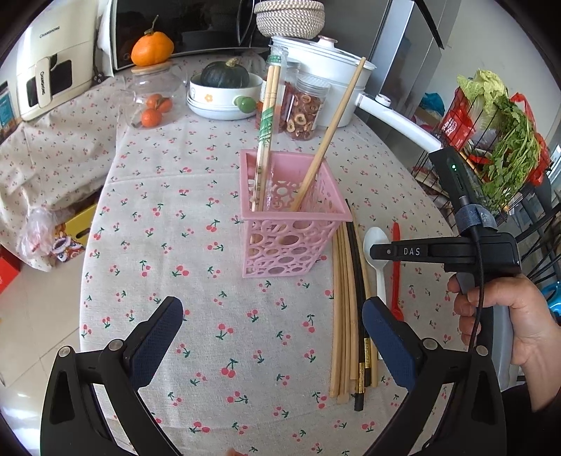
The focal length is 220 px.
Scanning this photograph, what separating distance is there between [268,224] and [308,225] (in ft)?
0.10

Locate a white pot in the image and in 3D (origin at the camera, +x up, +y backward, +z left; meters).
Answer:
(326, 70), at (0.301, -0.295, -0.095)

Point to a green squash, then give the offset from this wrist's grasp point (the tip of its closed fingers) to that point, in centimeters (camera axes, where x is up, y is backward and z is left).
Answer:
[224, 76], offset (33.3, -18.2, 9.2)

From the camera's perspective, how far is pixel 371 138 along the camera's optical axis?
1.511 feet

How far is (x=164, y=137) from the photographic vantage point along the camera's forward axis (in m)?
0.32

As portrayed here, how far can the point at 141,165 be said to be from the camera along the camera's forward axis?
270mm

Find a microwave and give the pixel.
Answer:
(182, 27)

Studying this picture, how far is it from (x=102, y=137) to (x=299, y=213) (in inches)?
22.06

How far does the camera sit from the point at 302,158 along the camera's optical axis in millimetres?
179

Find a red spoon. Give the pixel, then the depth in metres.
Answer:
[396, 267], 0.248 metres

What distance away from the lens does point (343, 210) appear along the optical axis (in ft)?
0.48

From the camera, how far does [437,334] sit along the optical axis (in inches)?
7.80

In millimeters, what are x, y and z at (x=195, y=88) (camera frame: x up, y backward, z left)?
(274, -310, 145)

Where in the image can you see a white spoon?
[380,277]

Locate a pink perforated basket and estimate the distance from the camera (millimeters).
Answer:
(292, 225), 146 millimeters

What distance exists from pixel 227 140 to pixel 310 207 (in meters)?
0.23

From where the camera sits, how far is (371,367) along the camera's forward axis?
0.17m

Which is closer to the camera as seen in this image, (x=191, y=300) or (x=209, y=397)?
(x=209, y=397)

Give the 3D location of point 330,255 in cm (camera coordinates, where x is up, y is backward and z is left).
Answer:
(-2.2, -24.6, -6.6)

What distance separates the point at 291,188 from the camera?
20.1cm

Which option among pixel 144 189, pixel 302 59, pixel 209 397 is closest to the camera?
pixel 209 397

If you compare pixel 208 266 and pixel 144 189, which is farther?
pixel 144 189

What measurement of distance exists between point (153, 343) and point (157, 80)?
42.0 cm
